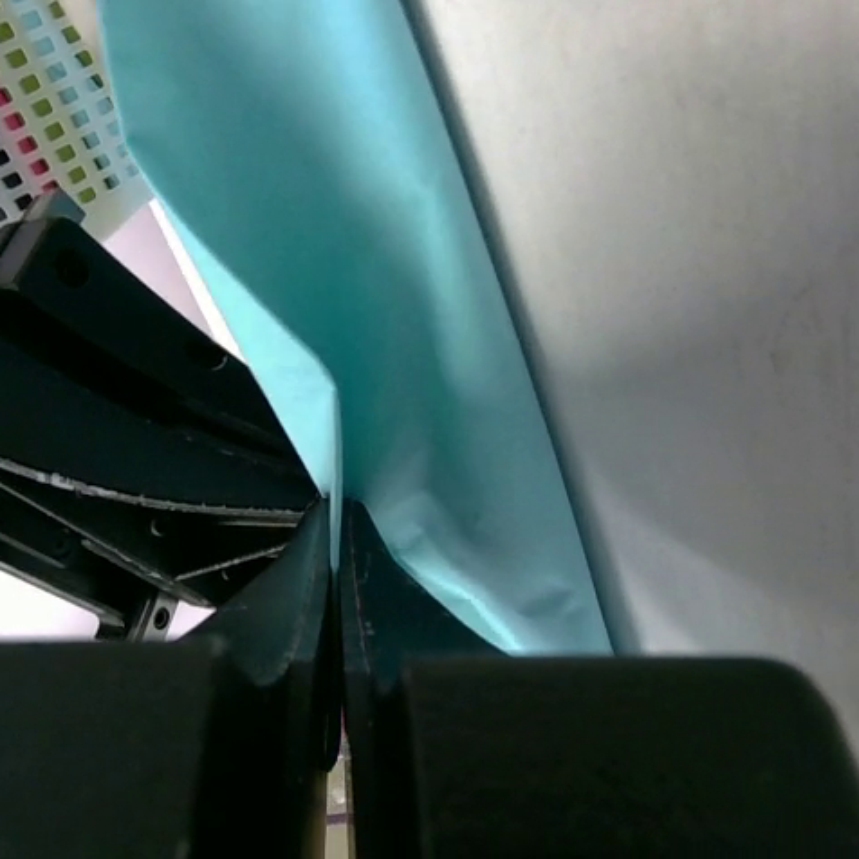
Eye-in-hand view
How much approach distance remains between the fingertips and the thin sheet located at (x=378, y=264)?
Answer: 2.0 cm.
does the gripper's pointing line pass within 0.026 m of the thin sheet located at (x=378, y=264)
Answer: No.
